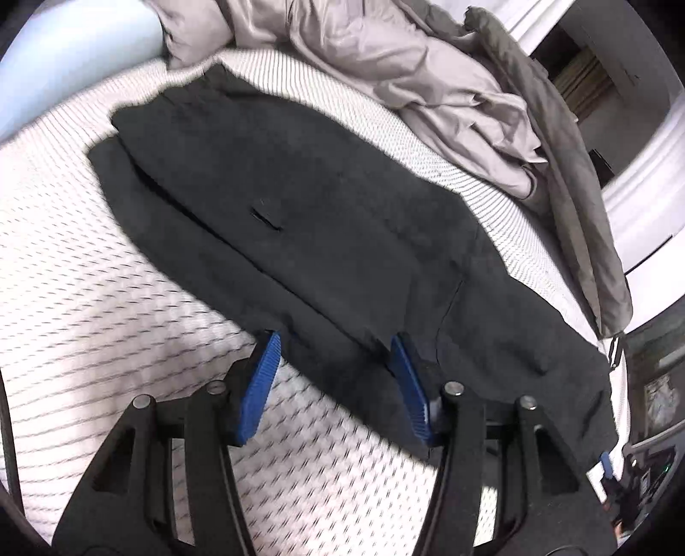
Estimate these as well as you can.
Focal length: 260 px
the spot at (543, 244) vs the grey sheet at pixel (385, 56) nearer: The grey sheet at pixel (385, 56).
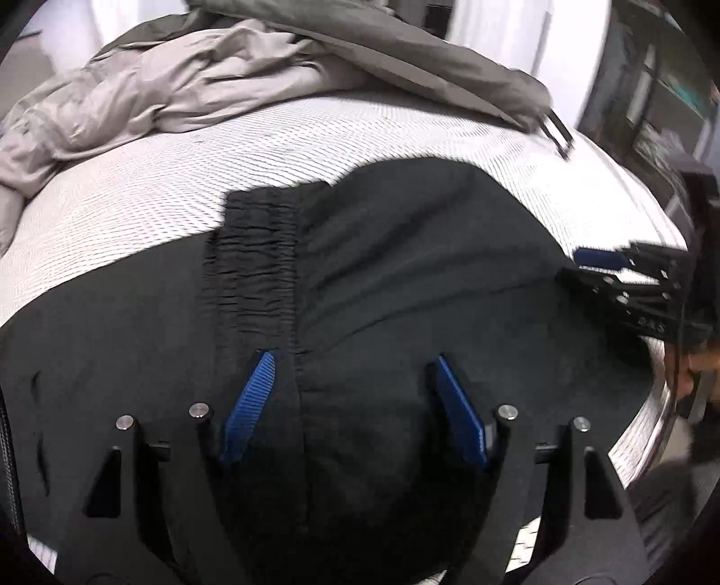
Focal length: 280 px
the spot at (417, 303) vs the spot at (175, 159) nearer: The spot at (417, 303).
